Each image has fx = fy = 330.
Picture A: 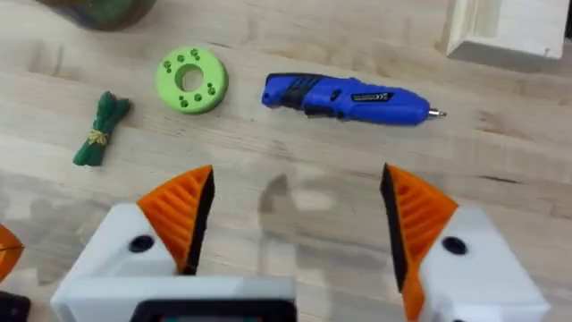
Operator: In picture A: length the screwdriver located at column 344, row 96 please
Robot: Roughly 0.206 metres.
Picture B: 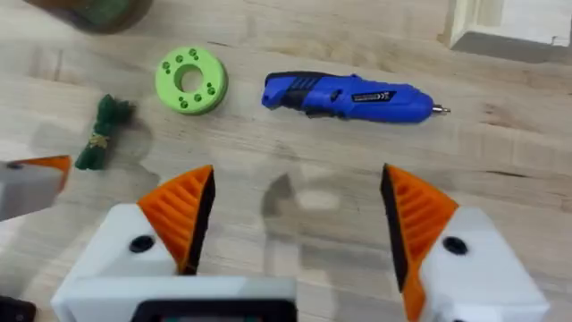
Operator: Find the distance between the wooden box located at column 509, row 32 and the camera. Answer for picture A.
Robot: I'd estimate 0.382 metres.
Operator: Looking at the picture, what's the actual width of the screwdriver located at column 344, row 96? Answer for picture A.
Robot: About 0.050 metres.
